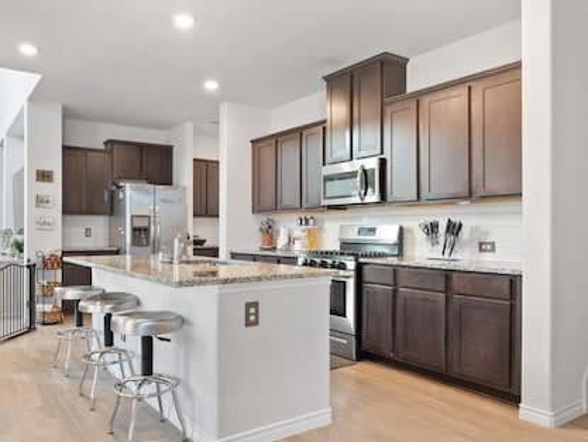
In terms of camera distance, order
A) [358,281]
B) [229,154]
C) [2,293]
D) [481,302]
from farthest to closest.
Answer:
[229,154] → [2,293] → [358,281] → [481,302]

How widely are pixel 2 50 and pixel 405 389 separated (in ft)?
14.5

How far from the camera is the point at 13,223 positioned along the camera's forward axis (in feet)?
26.4

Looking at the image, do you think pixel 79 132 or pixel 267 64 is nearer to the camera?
pixel 267 64

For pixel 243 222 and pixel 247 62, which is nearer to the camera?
pixel 247 62

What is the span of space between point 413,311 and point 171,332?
207 cm

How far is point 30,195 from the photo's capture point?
18.7 feet

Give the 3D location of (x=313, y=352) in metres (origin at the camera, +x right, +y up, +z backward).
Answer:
(0.11, -0.78, -2.85)

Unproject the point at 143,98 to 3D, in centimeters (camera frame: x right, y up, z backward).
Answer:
(-184, 149, -571)

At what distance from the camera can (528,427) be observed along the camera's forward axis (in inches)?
117

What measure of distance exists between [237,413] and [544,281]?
194 cm

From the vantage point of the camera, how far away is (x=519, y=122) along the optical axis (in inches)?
141

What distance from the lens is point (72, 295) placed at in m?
3.34

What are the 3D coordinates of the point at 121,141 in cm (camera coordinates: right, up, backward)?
(-252, 115, -682)

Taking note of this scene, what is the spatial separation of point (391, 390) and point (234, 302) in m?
1.66

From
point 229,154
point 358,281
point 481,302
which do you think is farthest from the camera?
point 229,154

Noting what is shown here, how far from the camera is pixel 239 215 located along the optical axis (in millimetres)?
6066

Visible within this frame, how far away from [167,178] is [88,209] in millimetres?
1306

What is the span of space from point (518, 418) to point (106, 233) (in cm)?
571

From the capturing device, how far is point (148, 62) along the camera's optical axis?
455 cm

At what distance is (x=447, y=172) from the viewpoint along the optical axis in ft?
13.3

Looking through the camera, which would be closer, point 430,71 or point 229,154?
point 430,71

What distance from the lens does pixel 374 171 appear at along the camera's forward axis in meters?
4.57
